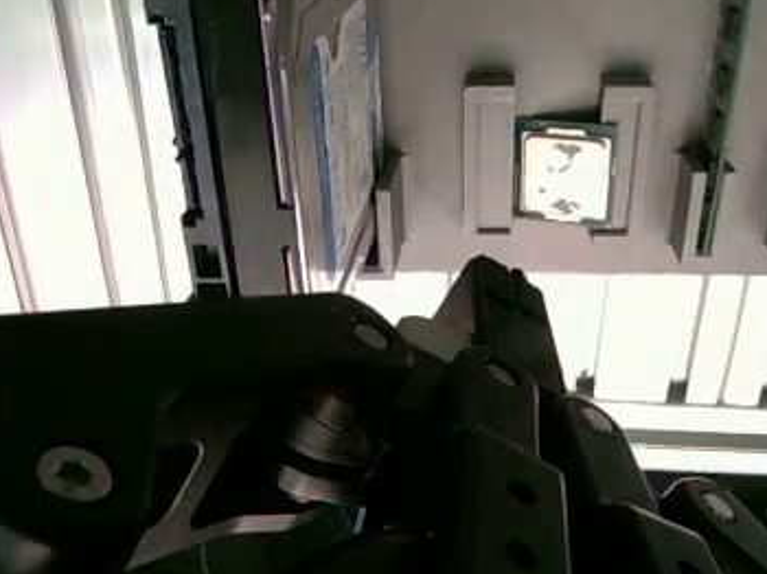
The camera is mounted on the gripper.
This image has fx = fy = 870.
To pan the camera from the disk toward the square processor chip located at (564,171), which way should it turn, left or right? Right
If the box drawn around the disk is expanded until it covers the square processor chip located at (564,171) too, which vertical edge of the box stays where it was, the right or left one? Left
